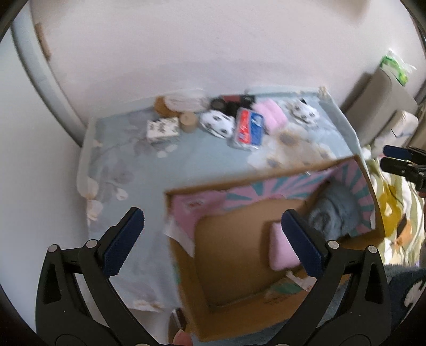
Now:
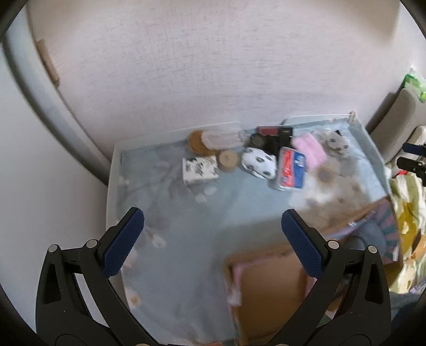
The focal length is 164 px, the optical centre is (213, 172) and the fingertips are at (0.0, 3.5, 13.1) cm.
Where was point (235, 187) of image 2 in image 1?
[194, 144]
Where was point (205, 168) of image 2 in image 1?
[167, 127]
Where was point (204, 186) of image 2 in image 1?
[166, 144]
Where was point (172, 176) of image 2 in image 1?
[139, 137]
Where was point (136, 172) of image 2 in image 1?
[109, 135]
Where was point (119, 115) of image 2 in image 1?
[96, 84]
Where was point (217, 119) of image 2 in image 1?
[181, 87]
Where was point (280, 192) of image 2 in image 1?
[239, 150]
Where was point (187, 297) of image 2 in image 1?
[145, 250]
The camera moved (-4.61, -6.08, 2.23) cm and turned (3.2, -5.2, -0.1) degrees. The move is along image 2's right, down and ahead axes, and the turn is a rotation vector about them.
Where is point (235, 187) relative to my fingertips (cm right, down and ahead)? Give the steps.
Match in image 1: (194, 144)
Lens distortion: small
With the camera's turn undone = (194, 144) rotated by (-3.2, 5.2, 0.1) degrees = (209, 153)
Shift in y = 153 - 187 = -34 px
Pixels from centre = 153 - 172 = -19 px
Depth = (focal length × move down - pixels from centre × move ahead) / shift = (164 × (-6.08) - (-19) × 2.23) / (-34) = (-997.12 - (-42.37)) / (-34) = -954.75 / (-34) = 28.1 cm
Right of the camera = (x - centre x) × depth / focal length = (235 - 213) × 28.1 / 164 = 3.8 cm
Down from the camera = (y - centre y) × depth / focal length = (187 - 172) × 28.1 / 164 = 2.6 cm
From the fingertips = (right, down, depth) - fingertips = (3.8, 2.6, 28.1) - (0.0, 3.5, 13.1) = (3.8, -0.9, 15.0) cm
Between the fingers? no
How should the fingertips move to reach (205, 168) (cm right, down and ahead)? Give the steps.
Match in image 1: (167, 127)
Lens distortion: small
With the camera's turn undone = (167, 127) rotated by (-3.2, 5.2, 0.1) degrees = (183, 137)
Shift in y = 137 - 168 = -31 px
Pixels from centre = 137 - 172 = -35 px
Depth = (focal length × move down - pixels from centre × move ahead) / shift = (164 × (-6.08) - (-35) × 2.23) / (-31) = (-997.12 - (-78.05)) / (-31) = -919.07 / (-31) = 29.6 cm
Right of the camera = (x - centre x) × depth / focal length = (205 - 213) × 29.6 / 164 = -1.4 cm
Down from the camera = (y - centre y) × depth / focal length = (168 - 172) × 29.6 / 164 = -0.7 cm
From the fingertips = (right, down, depth) - fingertips = (-1.4, -0.7, 29.6) - (0.0, 3.5, 13.1) = (-1.4, -4.2, 16.5) cm
Between the fingers? no
